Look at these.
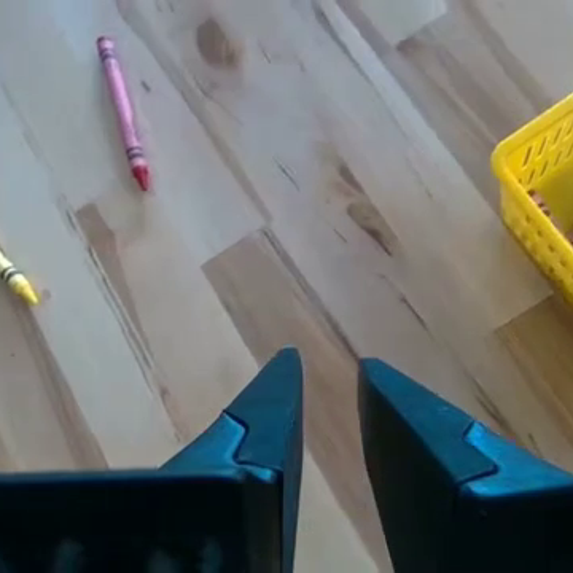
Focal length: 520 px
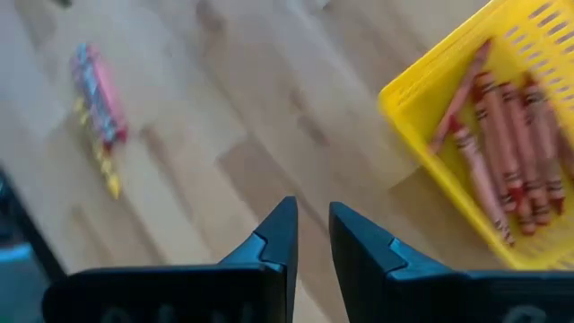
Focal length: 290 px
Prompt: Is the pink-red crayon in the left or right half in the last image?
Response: Right.

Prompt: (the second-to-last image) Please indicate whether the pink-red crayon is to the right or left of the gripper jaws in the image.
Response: Left.

